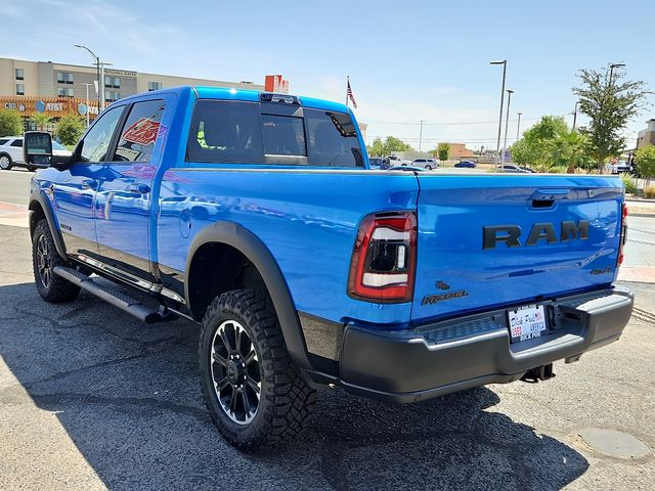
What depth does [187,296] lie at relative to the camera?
3.48 meters

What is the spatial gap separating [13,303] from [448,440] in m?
4.68

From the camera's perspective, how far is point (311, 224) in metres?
2.55

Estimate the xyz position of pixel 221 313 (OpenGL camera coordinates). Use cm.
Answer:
(-58, -37, -311)

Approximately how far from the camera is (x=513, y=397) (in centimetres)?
396

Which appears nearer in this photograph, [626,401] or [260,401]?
[260,401]

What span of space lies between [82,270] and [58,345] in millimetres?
962

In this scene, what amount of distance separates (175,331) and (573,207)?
139 inches

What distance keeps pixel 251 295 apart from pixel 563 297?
169cm

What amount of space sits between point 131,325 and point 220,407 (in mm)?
2355

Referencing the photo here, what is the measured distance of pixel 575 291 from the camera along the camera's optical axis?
10.4 feet

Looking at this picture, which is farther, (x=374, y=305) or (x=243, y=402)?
(x=243, y=402)

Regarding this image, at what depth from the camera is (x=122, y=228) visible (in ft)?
13.7

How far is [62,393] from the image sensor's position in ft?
12.3

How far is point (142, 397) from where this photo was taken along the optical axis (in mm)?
3703

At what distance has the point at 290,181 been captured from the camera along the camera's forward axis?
2.71 meters

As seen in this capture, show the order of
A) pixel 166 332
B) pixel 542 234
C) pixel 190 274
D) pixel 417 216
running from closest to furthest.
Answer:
pixel 417 216
pixel 542 234
pixel 190 274
pixel 166 332

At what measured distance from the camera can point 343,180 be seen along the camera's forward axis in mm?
2457

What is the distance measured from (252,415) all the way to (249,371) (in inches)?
9.0

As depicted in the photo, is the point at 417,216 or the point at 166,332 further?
the point at 166,332

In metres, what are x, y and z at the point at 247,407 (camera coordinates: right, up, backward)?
(-0.43, -0.87, -3.04)

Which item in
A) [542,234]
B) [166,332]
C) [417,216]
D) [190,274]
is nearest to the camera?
[417,216]

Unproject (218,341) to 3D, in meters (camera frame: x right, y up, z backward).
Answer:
(-0.62, -0.55, -3.24)
